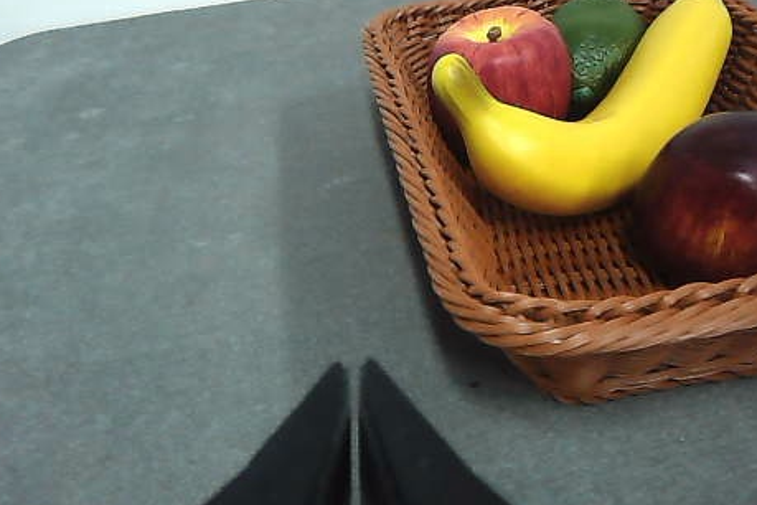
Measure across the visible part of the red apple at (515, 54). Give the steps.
True size ≈ 6.3 cm
Edges: (456, 23), (571, 84)
Apparent size = √((571 − 456)² + (84 − 23)²) = 130 px
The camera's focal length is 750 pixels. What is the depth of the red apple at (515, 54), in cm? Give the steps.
Depth = focal length × true size ÷ apparent size = 750 × 6.3 ÷ 130 = 36.3 cm
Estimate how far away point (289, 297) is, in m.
0.329
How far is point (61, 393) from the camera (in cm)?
29.7
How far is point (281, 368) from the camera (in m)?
0.292
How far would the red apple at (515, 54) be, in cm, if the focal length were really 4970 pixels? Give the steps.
Depth = focal length × true size ÷ apparent size = 4970 × 6.3 ÷ 130 = 240.9 cm
